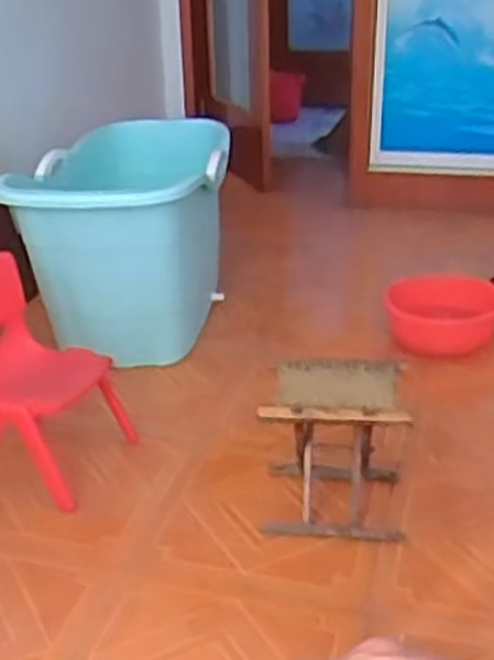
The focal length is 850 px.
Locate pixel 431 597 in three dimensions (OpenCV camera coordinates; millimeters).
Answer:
(339, 490, 1529)

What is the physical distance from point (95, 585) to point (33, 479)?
0.34 metres

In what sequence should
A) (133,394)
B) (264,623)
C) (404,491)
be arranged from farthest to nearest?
(133,394), (404,491), (264,623)

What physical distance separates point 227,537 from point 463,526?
49.1cm

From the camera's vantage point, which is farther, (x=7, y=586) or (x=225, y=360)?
(x=225, y=360)

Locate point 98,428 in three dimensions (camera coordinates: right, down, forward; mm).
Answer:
(-369, 245, 2081)

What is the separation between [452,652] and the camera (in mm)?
1431

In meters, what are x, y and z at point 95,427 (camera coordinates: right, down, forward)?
(-0.377, 0.242, 2.084)

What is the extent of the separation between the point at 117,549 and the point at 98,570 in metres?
0.07

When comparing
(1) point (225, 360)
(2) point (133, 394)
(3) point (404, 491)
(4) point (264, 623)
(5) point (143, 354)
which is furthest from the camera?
(5) point (143, 354)

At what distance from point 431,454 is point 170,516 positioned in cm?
66.8

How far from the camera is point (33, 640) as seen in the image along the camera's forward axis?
1.47 metres

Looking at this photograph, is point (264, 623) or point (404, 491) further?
point (404, 491)

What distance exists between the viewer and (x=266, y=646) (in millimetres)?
1443

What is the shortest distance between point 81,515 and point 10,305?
19.43 inches

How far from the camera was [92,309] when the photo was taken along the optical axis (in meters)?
2.52

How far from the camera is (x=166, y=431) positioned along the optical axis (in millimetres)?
2085

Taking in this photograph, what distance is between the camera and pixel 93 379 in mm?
1954

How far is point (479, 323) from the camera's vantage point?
229.7 centimetres

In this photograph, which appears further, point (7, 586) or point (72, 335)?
point (72, 335)

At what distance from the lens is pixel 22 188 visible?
2.06 metres

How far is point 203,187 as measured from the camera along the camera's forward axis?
2258 mm

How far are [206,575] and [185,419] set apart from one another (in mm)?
575
